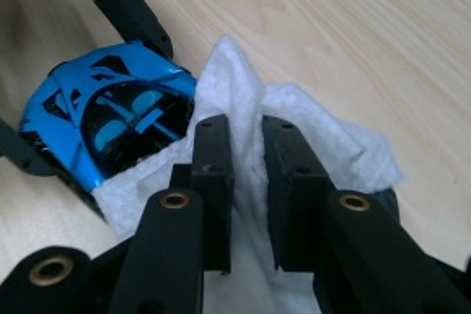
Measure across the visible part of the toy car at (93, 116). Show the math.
Real size ~ 6.3 cm
Endpoints: (39, 149), (178, 67)
Size in pixels = sqrt((178 - 39)**2 + (149 - 67)**2) = 161 px
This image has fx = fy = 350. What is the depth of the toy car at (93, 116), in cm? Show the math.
Distance = focal length * real size / size in pixels = 350 * 6.3 / 161 = 13.7 cm
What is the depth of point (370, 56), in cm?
18.4
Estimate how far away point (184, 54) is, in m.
0.182
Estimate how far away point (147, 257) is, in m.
0.055
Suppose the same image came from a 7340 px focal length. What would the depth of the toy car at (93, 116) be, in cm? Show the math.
Distance = focal length * real size / size in pixels = 7340 * 6.3 / 161 = 287.2 cm
